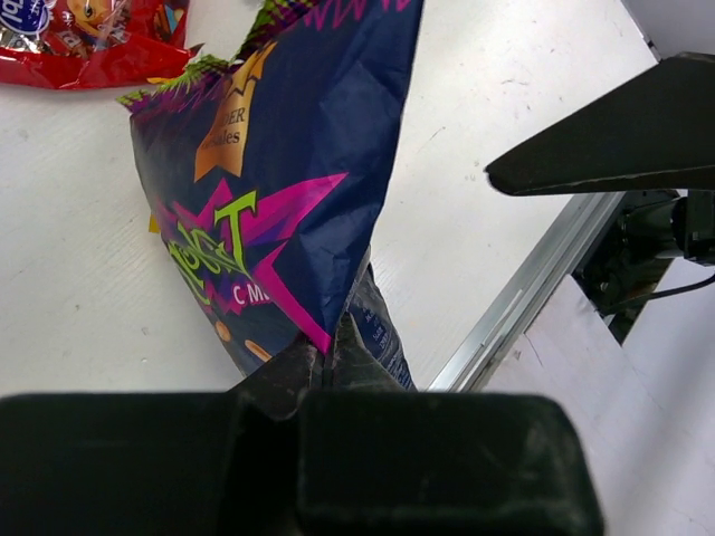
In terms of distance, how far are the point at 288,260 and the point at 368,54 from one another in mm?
50

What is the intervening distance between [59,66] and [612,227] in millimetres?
531

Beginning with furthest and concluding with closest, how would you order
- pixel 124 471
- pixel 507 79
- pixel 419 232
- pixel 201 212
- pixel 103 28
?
pixel 507 79 > pixel 419 232 > pixel 103 28 > pixel 201 212 > pixel 124 471

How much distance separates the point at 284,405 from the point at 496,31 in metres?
0.50

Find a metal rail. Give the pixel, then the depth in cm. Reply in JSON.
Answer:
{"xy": [525, 307], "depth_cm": 44.3}

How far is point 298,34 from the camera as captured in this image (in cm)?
11.0

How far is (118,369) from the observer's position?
29.7cm

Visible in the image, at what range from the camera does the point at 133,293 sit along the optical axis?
0.998 ft

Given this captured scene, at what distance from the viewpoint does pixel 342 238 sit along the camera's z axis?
105mm

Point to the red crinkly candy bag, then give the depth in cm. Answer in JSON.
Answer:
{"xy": [89, 51], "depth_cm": 28.1}

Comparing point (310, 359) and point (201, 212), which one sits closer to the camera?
point (310, 359)

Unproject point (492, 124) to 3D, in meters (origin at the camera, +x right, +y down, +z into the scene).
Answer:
(0.145, -0.150, 0.443)

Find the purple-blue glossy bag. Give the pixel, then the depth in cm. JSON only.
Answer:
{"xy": [278, 180], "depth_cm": 10.7}

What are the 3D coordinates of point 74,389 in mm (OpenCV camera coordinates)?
(-181, 77, 286)

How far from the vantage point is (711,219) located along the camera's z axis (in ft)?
1.29

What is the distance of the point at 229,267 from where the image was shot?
0.14 meters

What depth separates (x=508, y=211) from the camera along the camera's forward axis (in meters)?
0.44

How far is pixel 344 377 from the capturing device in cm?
8.8

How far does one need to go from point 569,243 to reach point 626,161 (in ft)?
1.31

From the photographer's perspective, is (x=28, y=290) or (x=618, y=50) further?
(x=618, y=50)
